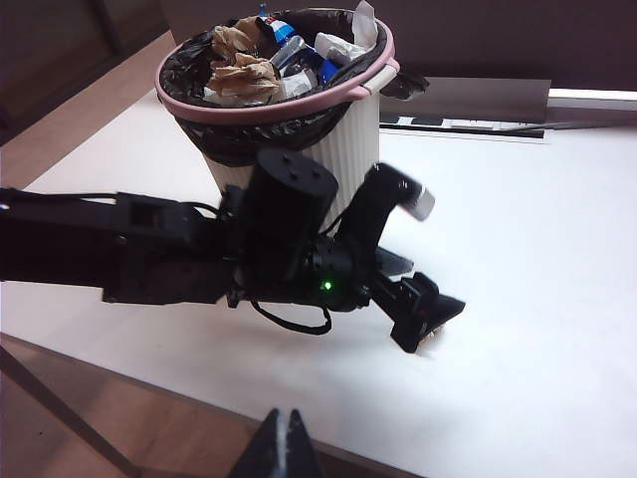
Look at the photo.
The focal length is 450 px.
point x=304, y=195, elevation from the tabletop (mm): 264
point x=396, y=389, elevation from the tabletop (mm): 0
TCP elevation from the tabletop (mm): 343
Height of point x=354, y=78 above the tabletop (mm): 259
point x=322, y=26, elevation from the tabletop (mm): 251
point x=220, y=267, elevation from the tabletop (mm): 222
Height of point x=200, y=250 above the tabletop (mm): 233
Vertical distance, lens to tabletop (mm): 434
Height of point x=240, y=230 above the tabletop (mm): 241
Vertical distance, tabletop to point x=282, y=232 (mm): 239
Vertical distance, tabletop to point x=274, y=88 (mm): 242
